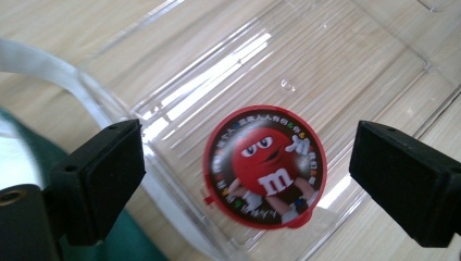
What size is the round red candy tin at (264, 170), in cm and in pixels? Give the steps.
Real span ≈ 6.3 cm
Endpoints: (264, 106), (264, 228)
Span in the image = 228 - 106 = 122 px
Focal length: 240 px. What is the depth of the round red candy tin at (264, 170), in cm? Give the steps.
Distance from the camera = focal length * real span / span in the image = 240 * 6.3 / 122 = 12.4 cm
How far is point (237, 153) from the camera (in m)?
0.122
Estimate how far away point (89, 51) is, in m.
0.223
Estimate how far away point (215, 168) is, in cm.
12.1
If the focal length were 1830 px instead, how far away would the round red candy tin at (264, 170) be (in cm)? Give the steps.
Distance from the camera = focal length * real span / span in the image = 1830 * 6.3 / 122 = 94.5 cm
